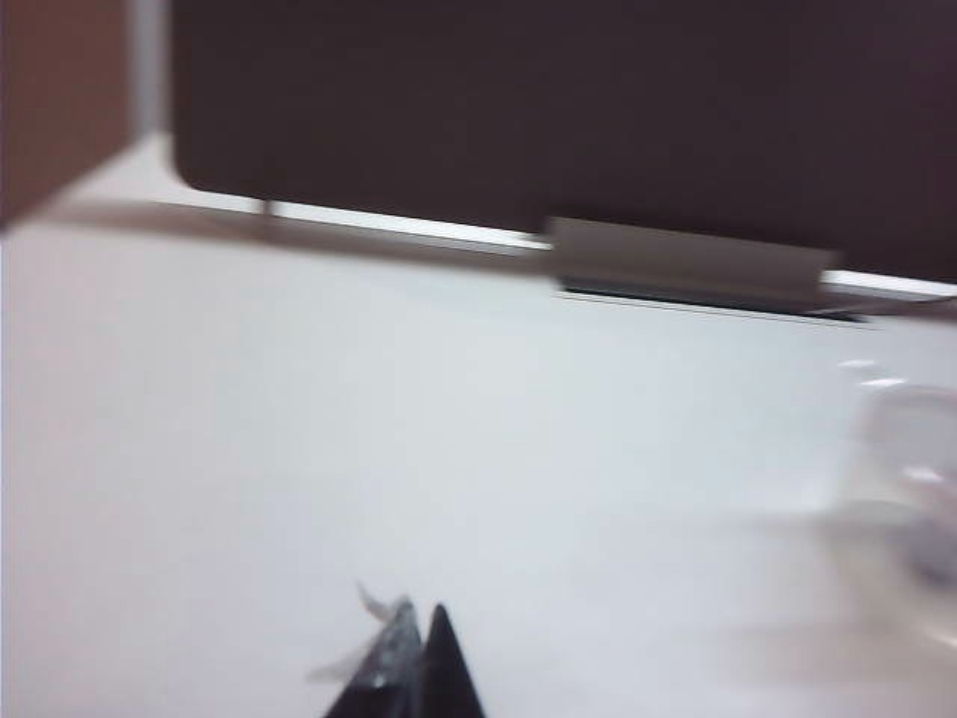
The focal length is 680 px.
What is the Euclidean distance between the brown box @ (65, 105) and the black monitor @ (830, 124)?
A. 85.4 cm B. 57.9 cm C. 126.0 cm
A. 85.4 cm
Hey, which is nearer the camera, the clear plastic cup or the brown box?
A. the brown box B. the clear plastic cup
B. the clear plastic cup
